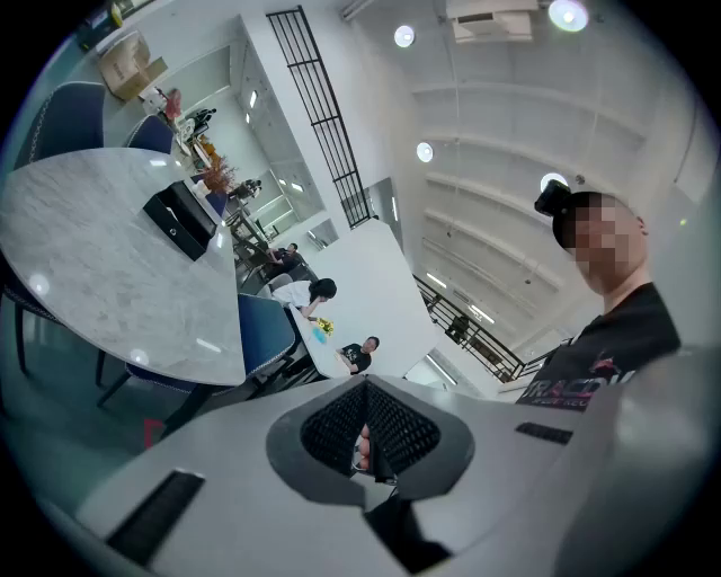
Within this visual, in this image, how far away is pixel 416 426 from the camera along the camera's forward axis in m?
0.063

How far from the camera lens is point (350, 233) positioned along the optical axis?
4.593 m

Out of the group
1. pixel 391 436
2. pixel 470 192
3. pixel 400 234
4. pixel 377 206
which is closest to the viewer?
pixel 391 436

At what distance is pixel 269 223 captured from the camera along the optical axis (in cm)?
500.1

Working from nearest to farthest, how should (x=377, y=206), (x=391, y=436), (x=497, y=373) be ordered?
(x=391, y=436)
(x=497, y=373)
(x=377, y=206)

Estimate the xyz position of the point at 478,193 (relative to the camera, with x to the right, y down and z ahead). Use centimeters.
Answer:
(303.5, -256.7, 363.8)

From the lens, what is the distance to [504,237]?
3.777 meters

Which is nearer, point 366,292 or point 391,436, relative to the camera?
point 391,436

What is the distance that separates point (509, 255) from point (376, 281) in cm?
375.4

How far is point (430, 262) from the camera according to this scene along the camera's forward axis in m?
6.723

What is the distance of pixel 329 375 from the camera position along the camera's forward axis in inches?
37.81

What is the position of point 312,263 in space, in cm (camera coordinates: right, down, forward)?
(-124.8, -67.6, 409.4)

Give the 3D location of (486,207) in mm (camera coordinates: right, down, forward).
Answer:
(3335, -2242, 3773)

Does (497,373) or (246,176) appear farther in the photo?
(246,176)

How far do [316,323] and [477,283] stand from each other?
5.943 m

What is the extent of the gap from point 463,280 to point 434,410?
687.7 cm

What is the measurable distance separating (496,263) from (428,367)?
146.71 inches

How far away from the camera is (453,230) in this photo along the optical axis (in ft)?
16.614

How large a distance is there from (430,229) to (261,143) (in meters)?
6.277

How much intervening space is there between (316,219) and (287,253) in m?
1.423

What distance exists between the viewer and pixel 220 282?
19.61 inches

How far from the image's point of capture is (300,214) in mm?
5340
